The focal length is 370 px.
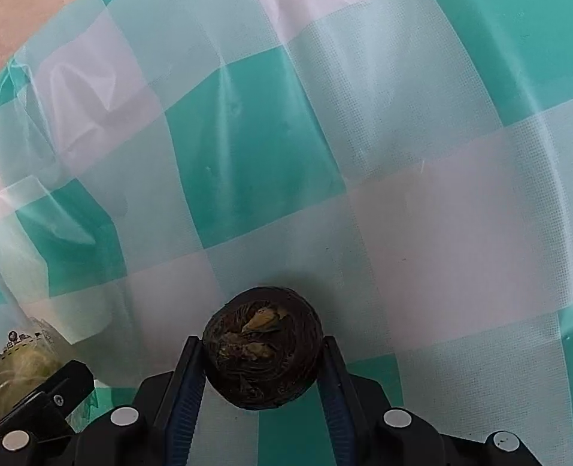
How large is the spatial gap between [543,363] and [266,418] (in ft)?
0.34

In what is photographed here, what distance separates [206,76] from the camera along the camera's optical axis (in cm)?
12.4

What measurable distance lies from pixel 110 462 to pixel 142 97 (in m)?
0.13

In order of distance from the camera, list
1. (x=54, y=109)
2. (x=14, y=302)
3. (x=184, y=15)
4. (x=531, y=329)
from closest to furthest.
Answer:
(x=531, y=329) < (x=184, y=15) < (x=54, y=109) < (x=14, y=302)

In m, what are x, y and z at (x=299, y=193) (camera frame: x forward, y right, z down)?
(0.127, 0.004, -0.014)

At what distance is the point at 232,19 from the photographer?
0.11 meters

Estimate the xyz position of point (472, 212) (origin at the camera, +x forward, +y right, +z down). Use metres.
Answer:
(0.101, 0.056, -0.007)

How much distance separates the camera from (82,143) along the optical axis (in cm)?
14.3

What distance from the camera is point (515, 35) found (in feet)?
0.27

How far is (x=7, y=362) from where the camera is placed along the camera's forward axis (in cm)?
13.6

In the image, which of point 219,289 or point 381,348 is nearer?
point 381,348

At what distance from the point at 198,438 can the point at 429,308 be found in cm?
10.6

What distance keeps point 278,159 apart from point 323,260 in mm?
38

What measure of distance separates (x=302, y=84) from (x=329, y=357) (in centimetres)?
8.7

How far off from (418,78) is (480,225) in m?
0.05

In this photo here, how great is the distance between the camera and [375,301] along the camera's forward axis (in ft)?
0.39

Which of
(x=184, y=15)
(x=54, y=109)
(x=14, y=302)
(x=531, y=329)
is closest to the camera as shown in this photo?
(x=531, y=329)

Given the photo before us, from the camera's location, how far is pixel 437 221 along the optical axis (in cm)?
10.7

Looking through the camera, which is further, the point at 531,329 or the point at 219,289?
the point at 219,289

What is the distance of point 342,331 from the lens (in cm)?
12.5

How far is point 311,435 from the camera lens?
118mm

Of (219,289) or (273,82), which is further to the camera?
(219,289)

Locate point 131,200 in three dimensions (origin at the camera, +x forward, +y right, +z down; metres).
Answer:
(0.150, -0.067, -0.015)
